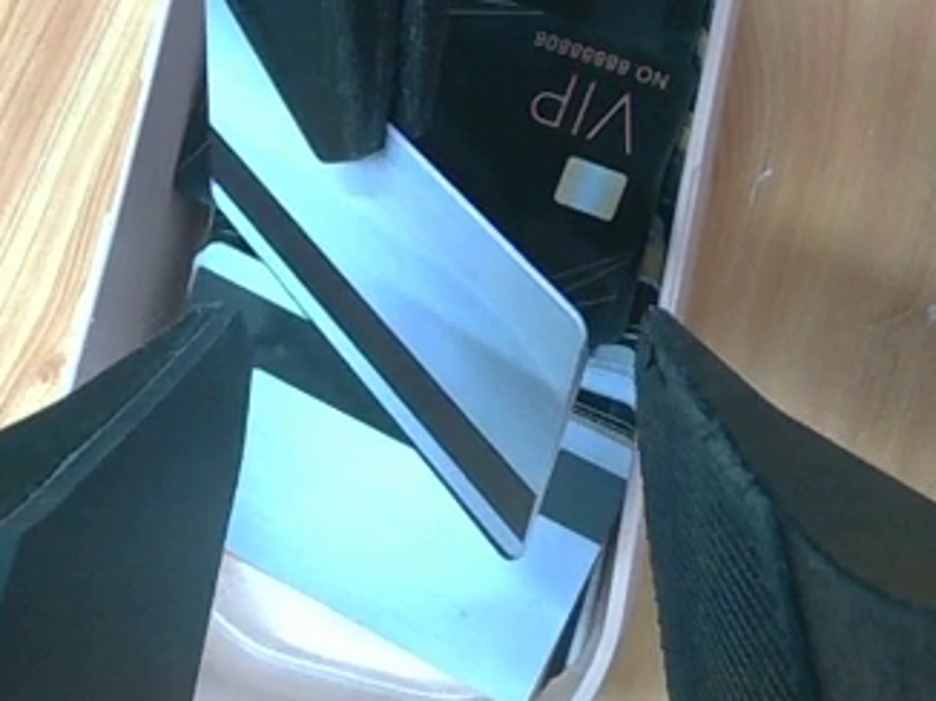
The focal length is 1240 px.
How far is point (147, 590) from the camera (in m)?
0.11
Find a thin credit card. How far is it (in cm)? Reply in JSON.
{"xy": [449, 326], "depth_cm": 16.6}
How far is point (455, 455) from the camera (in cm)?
17.6
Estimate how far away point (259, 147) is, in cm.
18.3
